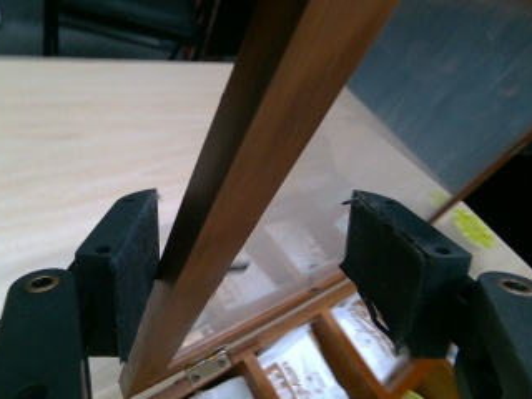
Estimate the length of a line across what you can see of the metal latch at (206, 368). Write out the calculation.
True span ~ 2.3 cm
Edge pixels: (188, 379), (228, 356)
Apparent span = sqrt((228 - 188)**2 + (379 - 356)**2) = 46 px
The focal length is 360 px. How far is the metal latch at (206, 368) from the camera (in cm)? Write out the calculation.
Depth = focal length * true span / apparent span = 360 * 2.3 / 46 = 18.0 cm
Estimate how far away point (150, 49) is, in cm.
134.7
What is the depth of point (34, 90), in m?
0.323
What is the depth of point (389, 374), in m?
0.227
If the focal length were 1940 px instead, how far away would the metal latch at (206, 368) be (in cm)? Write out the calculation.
Depth = focal length * true span / apparent span = 1940 * 2.3 / 46 = 97.0 cm
